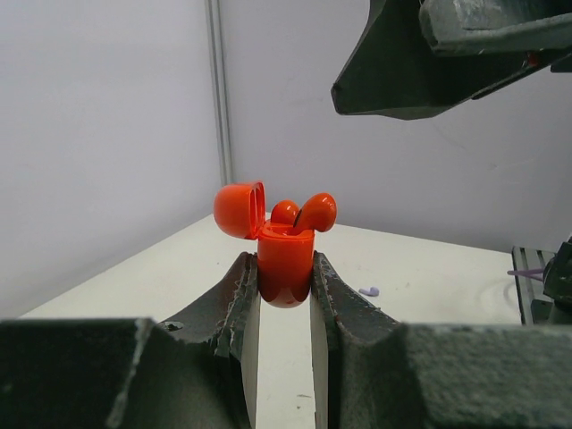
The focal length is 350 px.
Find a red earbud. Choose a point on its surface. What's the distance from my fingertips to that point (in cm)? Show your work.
Where the fingertips would meet: at (286, 260), depth ≈ 14.9 cm
Red earbud: at (318, 214), depth ≈ 13.1 cm
Ahead = object depth - fingertip depth = 13.1 - 14.9 = -1.8 cm
Right of the fingertips ≈ 1.2 cm
Down from the fingertips ≈ -2.0 cm
Straight-line distance = sqrt(ahead^2 + right^2 + down^2) = sqrt((-1.8)^2 + 1.2^2 + (-2.0)^2) = 2.9 cm
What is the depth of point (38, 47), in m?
0.538
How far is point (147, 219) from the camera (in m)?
0.782
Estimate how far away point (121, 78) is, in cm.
67.2
